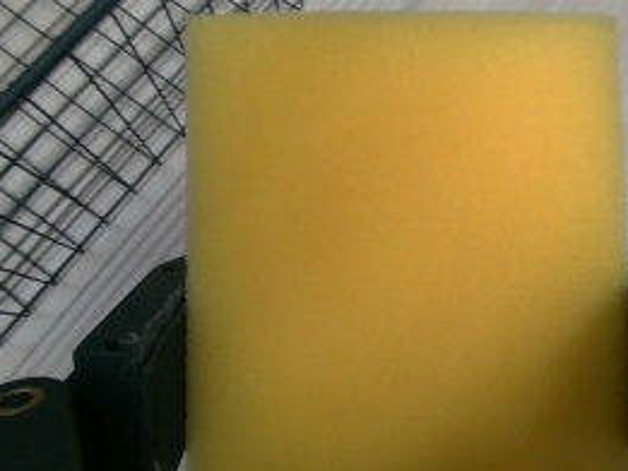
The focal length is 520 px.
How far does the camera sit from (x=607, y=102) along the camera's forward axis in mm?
74

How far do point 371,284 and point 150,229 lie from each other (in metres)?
0.131

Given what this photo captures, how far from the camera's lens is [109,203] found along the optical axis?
186 millimetres

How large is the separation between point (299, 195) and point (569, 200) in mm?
38

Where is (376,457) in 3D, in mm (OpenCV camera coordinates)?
(9, 31, 71)

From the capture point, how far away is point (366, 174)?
71mm

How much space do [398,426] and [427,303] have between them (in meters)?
0.017

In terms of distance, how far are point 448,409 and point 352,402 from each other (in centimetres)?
1.3

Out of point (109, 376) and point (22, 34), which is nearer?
point (109, 376)

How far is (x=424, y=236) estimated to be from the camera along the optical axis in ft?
0.232

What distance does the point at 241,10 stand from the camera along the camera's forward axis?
200 mm

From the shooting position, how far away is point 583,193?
2.84 inches

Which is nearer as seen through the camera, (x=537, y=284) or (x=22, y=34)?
(x=537, y=284)

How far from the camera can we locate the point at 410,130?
70mm

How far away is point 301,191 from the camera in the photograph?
0.072 metres

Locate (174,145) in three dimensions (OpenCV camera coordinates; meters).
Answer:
(-0.049, -0.032, 0.190)

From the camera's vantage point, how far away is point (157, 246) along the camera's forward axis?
183 millimetres

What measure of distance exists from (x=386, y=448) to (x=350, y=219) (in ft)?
0.105

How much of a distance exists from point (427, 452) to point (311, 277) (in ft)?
0.096

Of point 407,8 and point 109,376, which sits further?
point 407,8

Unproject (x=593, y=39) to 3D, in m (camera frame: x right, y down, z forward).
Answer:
(0.040, -0.028, 0.073)
